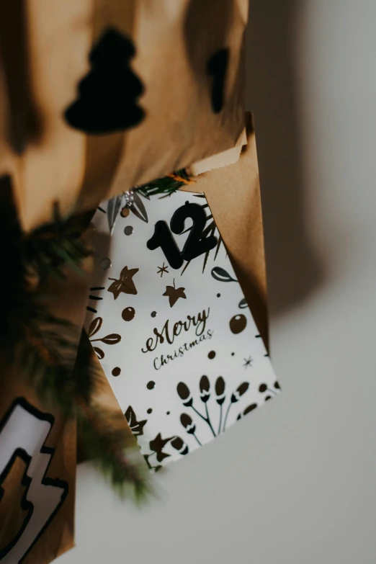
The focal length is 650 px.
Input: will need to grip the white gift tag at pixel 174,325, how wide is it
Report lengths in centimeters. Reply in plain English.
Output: A grasp on the white gift tag at pixel 174,325 requires a jaw opening of about 7.2 cm.
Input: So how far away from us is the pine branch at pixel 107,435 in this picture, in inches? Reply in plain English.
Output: The z-distance from the camera to the pine branch at pixel 107,435 is 10.2 in.
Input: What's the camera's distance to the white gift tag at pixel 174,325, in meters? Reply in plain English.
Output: The white gift tag at pixel 174,325 is at a depth of 0.292 m.
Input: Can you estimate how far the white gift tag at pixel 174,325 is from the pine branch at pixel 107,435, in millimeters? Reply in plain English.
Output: The pine branch at pixel 107,435 and the white gift tag at pixel 174,325 are 59 mm apart.
